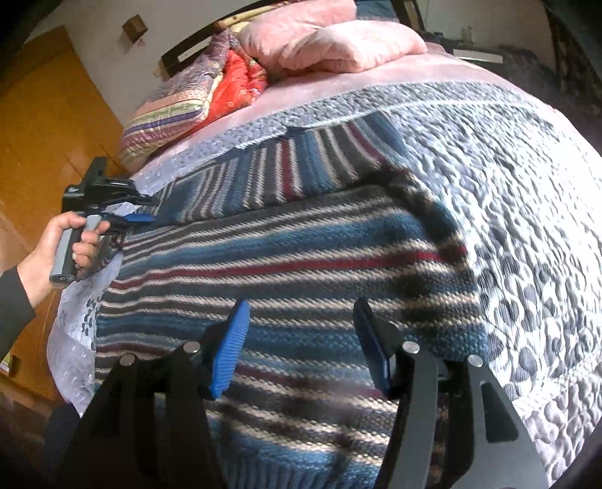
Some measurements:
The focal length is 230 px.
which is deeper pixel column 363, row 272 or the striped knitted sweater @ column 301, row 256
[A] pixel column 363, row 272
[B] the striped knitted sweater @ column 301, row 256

B

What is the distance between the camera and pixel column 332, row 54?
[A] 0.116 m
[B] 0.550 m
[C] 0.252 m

B

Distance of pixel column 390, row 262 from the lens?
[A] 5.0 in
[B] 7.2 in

B

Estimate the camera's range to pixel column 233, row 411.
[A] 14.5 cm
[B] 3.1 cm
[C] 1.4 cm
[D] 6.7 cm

A

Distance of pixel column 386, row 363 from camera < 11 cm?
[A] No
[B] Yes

B

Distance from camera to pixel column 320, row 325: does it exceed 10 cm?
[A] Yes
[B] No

A

